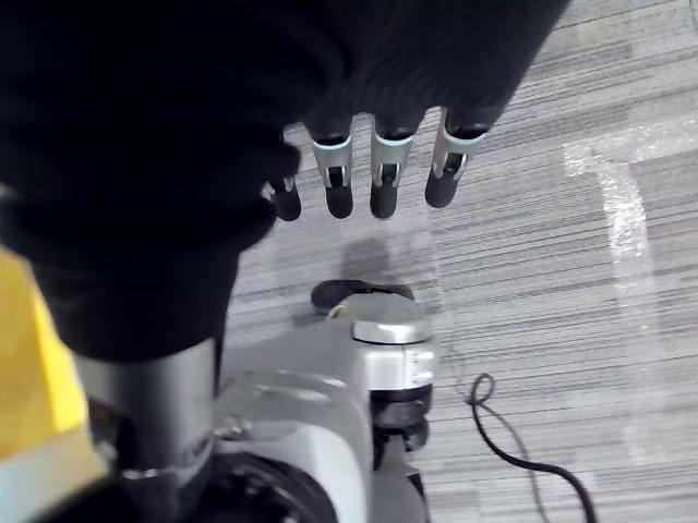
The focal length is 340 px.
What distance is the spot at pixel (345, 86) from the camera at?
~7.2 centimeters
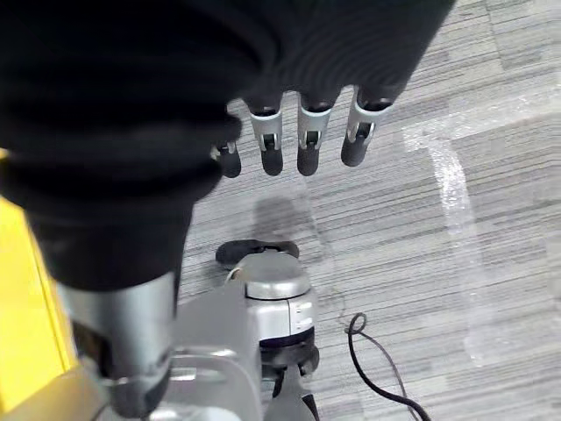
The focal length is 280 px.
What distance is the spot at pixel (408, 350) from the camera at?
~60.9 centimeters
